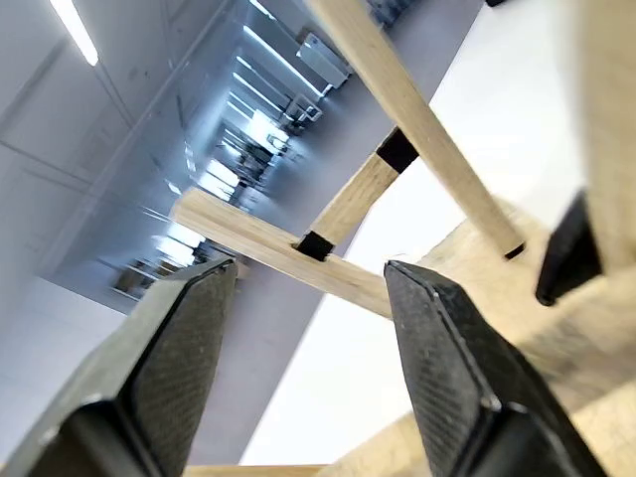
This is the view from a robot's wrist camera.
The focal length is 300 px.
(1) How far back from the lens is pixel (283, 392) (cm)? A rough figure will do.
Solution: about 41 cm
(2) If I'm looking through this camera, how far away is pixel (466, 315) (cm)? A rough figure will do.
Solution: about 6 cm
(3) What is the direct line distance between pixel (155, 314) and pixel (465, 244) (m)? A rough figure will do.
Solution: about 0.27 m
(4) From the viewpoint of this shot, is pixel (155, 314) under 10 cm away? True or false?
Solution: true
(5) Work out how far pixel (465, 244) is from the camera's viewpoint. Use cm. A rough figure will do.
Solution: about 27 cm
